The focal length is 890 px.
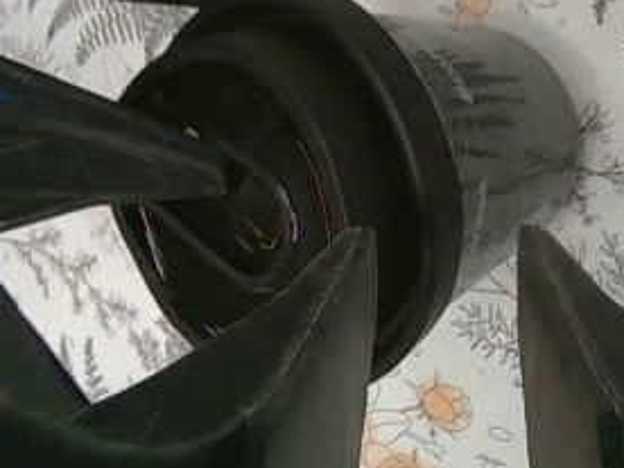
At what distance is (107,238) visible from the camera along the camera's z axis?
403 mm

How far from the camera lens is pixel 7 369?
48.7cm

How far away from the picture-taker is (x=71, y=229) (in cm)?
42.0

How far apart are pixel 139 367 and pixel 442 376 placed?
16.1 cm

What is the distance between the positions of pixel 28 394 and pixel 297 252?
0.341m

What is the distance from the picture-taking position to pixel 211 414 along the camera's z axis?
77 mm

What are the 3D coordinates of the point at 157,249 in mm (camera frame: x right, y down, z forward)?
(-33, 3, 201)

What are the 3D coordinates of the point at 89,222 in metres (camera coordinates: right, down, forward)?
(-0.096, -0.006, 0.410)

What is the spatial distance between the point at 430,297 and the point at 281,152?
0.039 metres

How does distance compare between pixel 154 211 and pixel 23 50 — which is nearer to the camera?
pixel 154 211

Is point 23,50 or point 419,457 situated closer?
point 419,457

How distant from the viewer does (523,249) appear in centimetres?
13.4

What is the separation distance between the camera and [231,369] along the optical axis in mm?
90

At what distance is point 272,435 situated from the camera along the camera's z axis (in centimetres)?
7.1

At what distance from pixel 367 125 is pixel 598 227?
0.363ft

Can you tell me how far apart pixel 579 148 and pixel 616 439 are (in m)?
0.191

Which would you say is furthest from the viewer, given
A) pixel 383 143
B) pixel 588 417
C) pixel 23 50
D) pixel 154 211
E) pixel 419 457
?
pixel 23 50

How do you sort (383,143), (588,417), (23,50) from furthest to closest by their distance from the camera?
(23,50) > (383,143) > (588,417)

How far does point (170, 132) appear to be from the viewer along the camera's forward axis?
177mm

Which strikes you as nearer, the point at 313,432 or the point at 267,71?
the point at 313,432

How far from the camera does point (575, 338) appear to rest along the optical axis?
0.305 ft

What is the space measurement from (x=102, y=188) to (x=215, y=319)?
0.036 meters

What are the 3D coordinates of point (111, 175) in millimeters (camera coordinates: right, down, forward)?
(-39, -12, 183)
